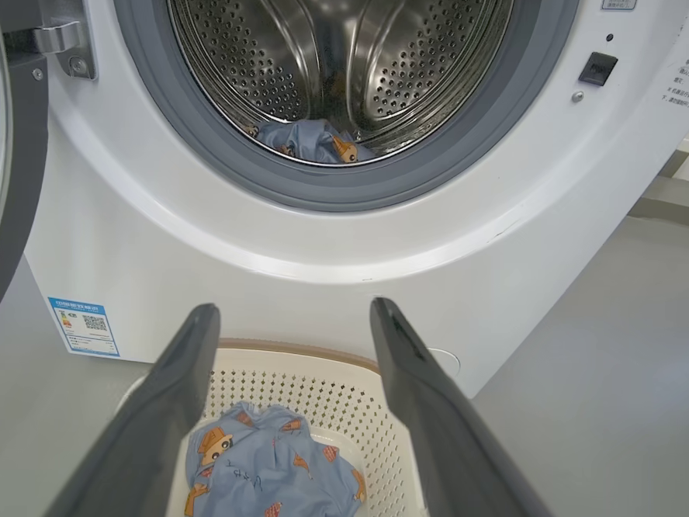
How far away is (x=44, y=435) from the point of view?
17.17 inches

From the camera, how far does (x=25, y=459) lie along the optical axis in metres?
0.413

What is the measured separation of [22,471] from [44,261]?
10.05 inches

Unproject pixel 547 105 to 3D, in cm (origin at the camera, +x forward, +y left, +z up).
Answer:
(32.5, -16.7, 12.7)

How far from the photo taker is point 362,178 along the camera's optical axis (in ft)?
1.216

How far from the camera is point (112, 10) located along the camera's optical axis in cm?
25.0

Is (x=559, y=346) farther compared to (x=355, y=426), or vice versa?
(x=559, y=346)

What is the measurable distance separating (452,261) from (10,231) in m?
0.380

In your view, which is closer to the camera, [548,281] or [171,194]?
[171,194]

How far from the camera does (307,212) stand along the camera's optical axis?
38.2 centimetres

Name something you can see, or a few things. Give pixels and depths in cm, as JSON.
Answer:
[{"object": "basket", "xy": [307, 384], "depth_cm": 47.7}]

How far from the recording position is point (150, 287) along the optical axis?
40.8 cm

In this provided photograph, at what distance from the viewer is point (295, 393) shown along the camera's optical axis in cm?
48.7

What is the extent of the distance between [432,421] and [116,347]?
1.714 feet

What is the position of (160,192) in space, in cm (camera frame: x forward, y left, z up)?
(35.0, 17.9, 6.3)

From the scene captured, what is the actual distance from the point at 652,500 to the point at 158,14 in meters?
0.824

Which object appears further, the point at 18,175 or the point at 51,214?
the point at 51,214

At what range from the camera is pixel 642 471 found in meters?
0.588
